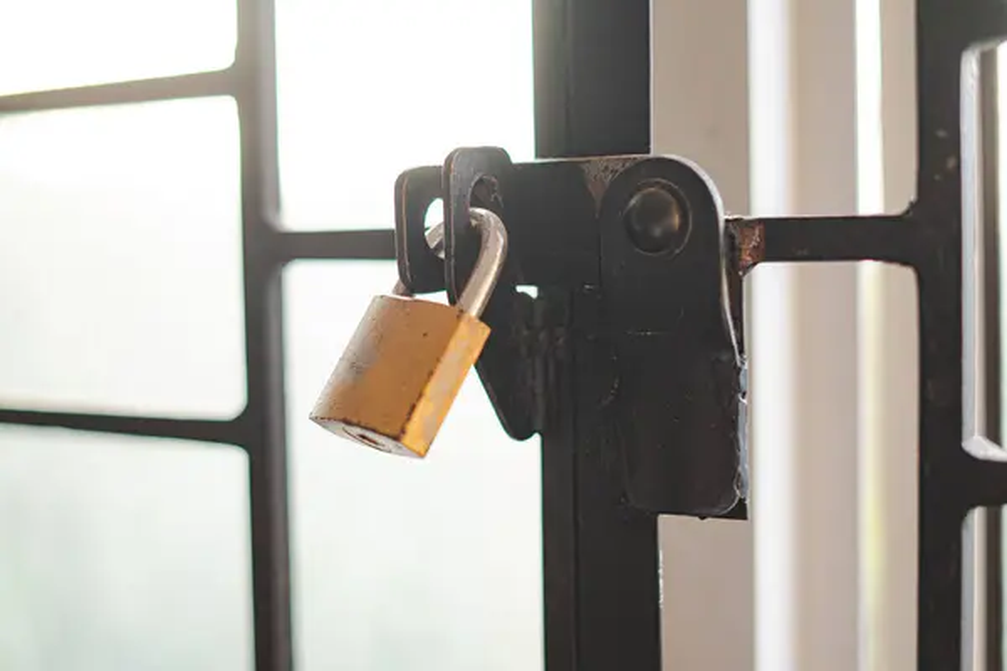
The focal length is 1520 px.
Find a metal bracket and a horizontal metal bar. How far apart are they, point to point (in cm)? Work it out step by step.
Metal bracket: pixel (631, 319), depth: about 36.5 cm
Horizontal metal bar: pixel (823, 240), depth: about 36.0 cm
Difference in the image plane: about 4.8 cm
Depth difference = 36.5 - 36.0 = 0.5 cm
Total distance = sqrt(difference in the image plane^2 + depth difference^2) = sqrt(4.8^2 + 0.5^2) = 4.8 cm
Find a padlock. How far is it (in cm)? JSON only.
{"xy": [412, 356], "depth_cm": 32.0}
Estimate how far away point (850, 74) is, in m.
0.47
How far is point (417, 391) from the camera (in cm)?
31.6
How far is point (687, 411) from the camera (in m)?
0.36
